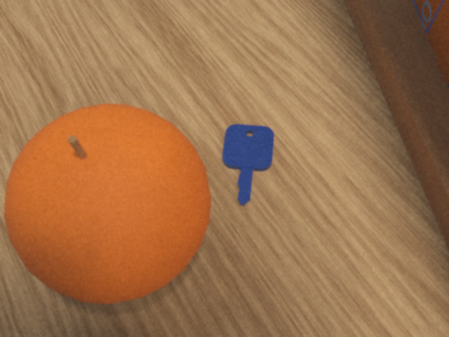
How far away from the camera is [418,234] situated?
0.614ft

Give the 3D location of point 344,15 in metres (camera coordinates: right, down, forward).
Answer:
(0.074, -0.095, 0.256)

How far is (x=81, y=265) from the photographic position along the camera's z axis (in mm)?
128

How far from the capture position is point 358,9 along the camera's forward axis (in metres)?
0.242

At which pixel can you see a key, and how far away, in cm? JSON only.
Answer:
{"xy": [248, 154], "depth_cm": 20.7}

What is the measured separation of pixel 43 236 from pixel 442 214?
16.3 centimetres

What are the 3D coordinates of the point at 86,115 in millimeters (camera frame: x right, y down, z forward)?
(-48, -18, 144)

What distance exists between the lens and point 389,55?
0.710ft

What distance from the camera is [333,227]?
0.190 m

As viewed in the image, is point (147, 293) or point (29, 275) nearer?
point (147, 293)

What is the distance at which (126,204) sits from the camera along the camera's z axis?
0.419 ft

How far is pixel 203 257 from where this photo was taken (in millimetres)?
186

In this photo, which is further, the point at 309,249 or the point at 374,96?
the point at 374,96

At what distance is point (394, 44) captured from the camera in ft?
0.722

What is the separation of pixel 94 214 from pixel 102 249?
0.011 metres

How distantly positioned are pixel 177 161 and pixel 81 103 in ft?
0.378

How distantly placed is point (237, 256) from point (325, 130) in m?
0.082
